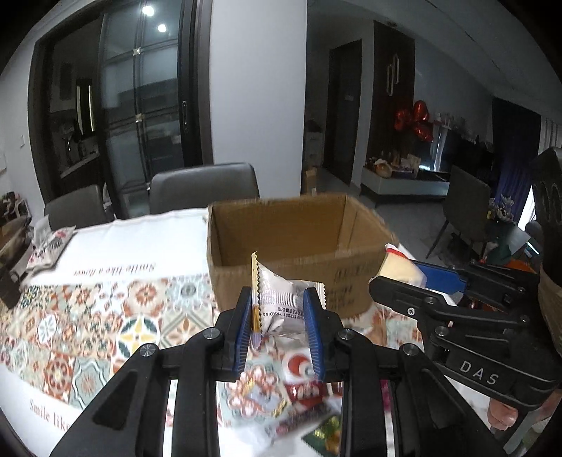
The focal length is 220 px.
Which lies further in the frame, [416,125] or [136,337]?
[416,125]

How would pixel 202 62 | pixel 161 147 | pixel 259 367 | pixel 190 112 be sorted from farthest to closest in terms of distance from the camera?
1. pixel 161 147
2. pixel 190 112
3. pixel 202 62
4. pixel 259 367

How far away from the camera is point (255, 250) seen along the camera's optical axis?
377 millimetres

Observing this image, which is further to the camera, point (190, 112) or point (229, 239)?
point (190, 112)

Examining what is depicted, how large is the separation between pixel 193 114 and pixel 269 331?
4.661 ft

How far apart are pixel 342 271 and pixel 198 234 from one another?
0.396 m

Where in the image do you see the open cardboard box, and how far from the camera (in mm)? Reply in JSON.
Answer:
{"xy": [299, 242], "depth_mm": 389}

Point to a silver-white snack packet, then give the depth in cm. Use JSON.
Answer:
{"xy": [277, 302], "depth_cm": 13.2}

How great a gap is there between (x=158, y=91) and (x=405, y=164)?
8.670 feet

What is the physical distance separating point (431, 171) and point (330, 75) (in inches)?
83.78

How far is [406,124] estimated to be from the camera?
77.06 inches

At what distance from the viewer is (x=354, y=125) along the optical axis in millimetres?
2425

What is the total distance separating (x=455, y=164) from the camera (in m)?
2.509

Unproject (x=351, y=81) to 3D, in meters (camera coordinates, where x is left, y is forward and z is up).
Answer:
(-0.975, 2.193, 2.107)

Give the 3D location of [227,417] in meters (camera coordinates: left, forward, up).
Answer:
(0.063, 0.194, -0.221)

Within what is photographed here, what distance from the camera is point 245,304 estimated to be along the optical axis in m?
0.111

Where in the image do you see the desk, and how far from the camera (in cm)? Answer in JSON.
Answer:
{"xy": [116, 239], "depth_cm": 49.6}

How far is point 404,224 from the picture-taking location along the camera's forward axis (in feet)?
6.569

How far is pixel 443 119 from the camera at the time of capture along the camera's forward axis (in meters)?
2.058

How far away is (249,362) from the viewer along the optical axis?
10.39 inches
